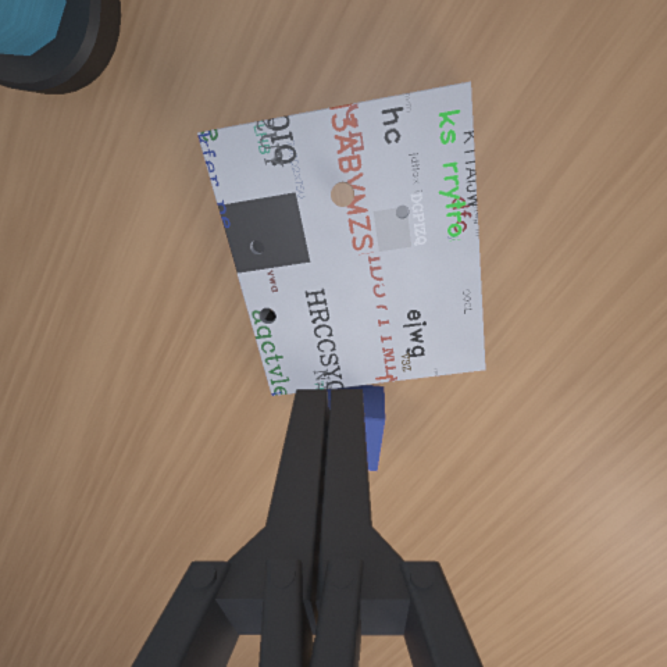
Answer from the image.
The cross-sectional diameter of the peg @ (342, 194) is 0.012 m.
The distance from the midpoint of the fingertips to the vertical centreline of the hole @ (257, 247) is 0.057 m.
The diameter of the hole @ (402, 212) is 0.007 m.
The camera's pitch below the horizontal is 66 degrees.
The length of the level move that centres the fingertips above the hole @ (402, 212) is 0.049 m.
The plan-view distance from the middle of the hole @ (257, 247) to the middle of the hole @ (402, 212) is 0.081 m.
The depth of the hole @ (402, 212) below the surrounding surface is 0.005 m.
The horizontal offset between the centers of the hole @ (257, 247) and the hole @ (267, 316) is 0.040 m.
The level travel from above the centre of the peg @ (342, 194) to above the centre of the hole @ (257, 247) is 0.055 m.
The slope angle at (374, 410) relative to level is 90 degrees.
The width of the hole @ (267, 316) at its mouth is 0.010 m.
